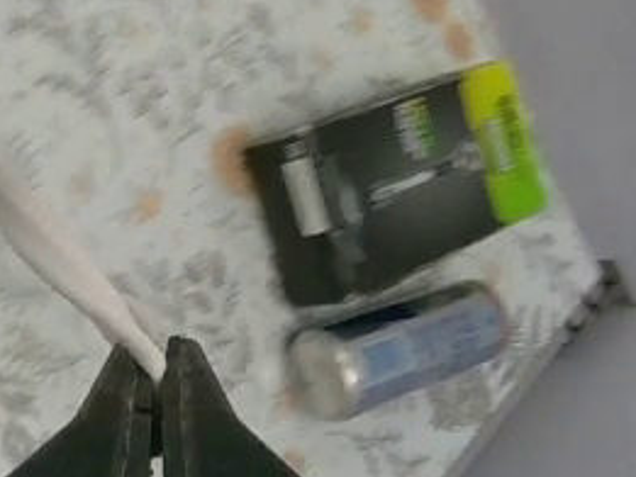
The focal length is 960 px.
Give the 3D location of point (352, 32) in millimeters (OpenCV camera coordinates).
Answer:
(20, -128, 604)

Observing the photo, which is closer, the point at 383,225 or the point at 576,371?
the point at 383,225

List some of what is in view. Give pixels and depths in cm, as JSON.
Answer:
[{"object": "pack", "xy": [400, 183], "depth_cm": 54.6}]

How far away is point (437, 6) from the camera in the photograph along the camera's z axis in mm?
659

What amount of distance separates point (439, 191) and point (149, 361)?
17.71 inches

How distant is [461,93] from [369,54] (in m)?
0.065

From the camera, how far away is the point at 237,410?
1.714 feet

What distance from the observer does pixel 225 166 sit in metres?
0.530

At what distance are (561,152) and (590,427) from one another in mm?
201

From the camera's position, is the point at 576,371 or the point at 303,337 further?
the point at 576,371

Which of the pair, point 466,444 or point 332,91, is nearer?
point 332,91

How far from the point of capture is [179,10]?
0.519 meters

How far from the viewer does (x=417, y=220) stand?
552 mm

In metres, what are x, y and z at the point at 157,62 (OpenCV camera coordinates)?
(-0.086, -0.095, 0.507)

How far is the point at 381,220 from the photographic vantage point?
53.3cm

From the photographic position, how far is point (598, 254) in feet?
2.516

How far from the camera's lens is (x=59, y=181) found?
463 mm

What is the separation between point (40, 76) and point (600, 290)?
0.484 metres
